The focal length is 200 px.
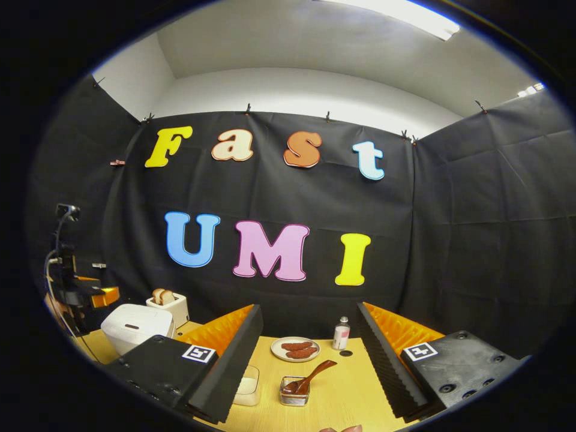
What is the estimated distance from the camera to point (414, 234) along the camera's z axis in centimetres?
92.4

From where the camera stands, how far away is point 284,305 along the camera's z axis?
0.849 meters

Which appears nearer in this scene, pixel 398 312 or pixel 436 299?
pixel 436 299

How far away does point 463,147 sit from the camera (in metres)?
0.665

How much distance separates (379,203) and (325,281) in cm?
55.9

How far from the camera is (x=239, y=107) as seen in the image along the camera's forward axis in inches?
47.38

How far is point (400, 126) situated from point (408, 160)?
61.3 cm

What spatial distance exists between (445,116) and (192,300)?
3410mm

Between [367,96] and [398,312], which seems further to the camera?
[367,96]

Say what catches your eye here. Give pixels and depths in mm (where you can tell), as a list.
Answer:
- pale container (248,384)
- small square wire chopstick holder (294,390)
- rice cooker (137,324)
- bottle (340,333): 594 mm

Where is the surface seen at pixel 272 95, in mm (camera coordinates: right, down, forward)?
(-169, -1151, 1320)

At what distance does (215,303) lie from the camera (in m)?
0.851

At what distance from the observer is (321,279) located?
0.876 metres

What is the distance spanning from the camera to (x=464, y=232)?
60.6 cm

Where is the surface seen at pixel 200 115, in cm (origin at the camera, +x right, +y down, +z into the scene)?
(-63.2, -78.1, 106.1)

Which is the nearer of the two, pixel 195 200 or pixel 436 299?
pixel 436 299

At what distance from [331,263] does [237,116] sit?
1182 millimetres

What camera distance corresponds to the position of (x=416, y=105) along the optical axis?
1.570 meters
